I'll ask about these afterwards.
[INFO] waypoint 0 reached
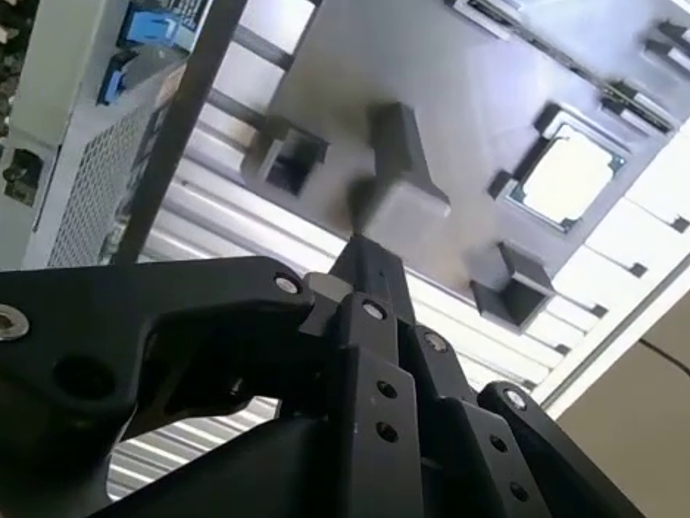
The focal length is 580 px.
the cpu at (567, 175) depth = 34.8 cm
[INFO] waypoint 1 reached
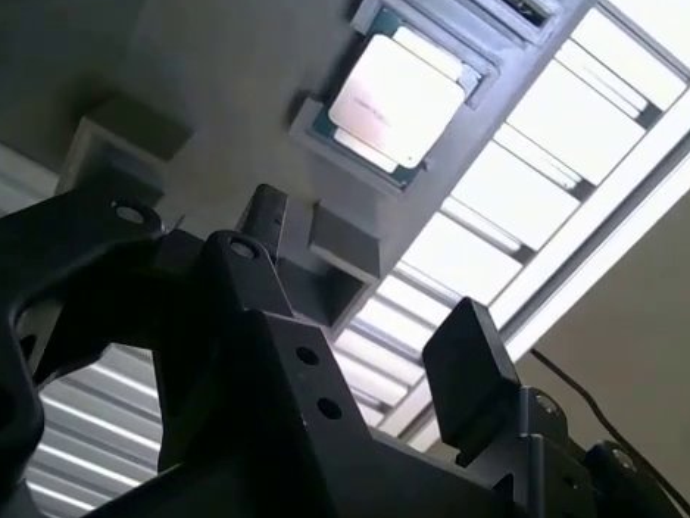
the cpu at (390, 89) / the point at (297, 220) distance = 7.4 cm
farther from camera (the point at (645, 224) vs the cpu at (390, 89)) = the point at (645, 224)
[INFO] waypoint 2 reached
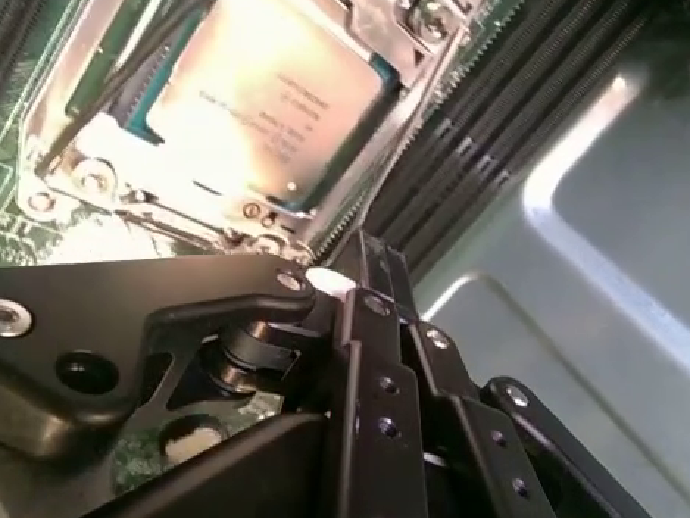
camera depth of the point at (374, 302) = 12.1 cm
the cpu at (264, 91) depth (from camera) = 12.5 cm
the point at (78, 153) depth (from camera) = 12.0 cm
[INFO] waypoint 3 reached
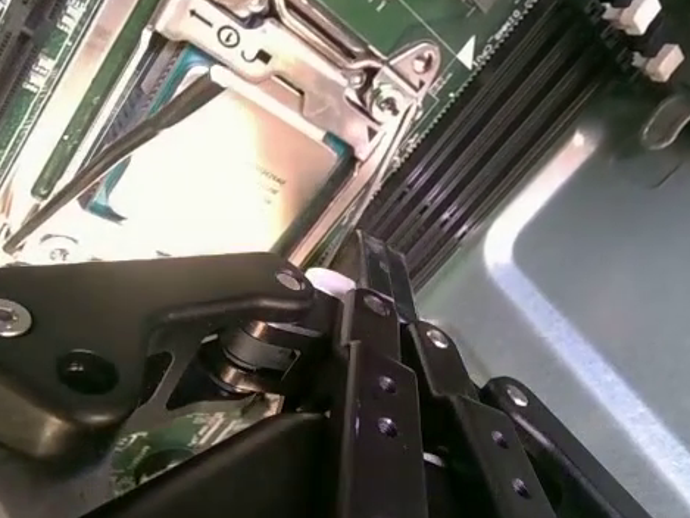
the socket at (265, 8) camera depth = 11.6 cm
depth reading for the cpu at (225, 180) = 13.4 cm
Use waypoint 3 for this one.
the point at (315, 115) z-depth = 13.4 cm
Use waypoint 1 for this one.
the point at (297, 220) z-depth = 26.6 cm
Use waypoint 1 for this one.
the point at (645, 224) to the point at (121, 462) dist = 32.4 cm
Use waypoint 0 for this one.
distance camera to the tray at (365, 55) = 33.4 cm
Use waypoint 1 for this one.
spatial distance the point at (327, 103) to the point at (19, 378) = 18.6 cm
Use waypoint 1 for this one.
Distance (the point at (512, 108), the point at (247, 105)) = 10.8 cm
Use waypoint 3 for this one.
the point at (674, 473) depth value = 13.6 cm
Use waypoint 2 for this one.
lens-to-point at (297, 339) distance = 10.7 cm
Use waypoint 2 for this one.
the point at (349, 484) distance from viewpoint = 6.7 cm
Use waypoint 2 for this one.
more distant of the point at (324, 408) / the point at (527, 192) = the point at (527, 192)
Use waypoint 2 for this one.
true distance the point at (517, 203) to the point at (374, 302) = 8.6 cm
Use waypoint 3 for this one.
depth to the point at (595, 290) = 16.7 cm
